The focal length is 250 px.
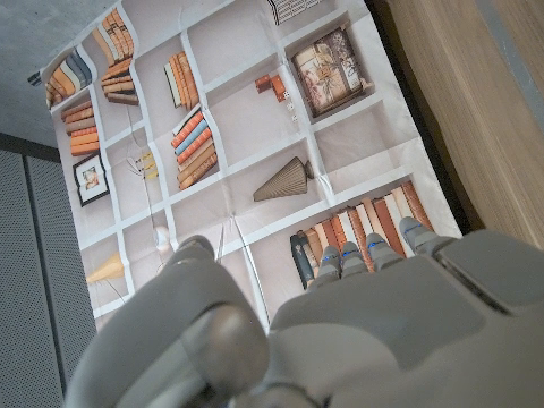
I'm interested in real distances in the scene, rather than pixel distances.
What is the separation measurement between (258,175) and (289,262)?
0.18m

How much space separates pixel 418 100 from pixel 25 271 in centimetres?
162.8

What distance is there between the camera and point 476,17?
25.9cm

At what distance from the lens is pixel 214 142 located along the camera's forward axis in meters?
0.60

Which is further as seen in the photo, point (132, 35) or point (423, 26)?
point (132, 35)

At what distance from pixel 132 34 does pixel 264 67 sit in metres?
0.40

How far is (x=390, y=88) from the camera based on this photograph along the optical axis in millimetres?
462

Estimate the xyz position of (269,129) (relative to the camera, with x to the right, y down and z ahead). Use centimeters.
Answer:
(-0.2, -14.7, 55.9)

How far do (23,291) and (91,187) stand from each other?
0.87 m

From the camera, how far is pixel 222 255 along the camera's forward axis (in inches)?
21.72

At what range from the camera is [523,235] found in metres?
0.29

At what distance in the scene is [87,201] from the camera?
71.0 centimetres

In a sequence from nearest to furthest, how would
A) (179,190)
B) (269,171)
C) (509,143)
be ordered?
(509,143), (269,171), (179,190)

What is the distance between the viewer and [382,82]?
1.538 ft

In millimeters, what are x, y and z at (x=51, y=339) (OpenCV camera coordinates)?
(-933, 541, 1211)

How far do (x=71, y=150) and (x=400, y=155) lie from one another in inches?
32.19

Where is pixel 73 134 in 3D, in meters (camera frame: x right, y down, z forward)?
(-0.515, -0.166, 0.759)

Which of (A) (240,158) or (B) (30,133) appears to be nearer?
(A) (240,158)

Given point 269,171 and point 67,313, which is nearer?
point 269,171

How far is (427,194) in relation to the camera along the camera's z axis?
0.41 meters

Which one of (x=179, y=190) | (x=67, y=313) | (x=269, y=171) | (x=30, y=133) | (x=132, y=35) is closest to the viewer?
(x=269, y=171)

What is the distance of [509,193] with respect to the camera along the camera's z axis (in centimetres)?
29.1

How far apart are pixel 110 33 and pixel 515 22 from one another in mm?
866
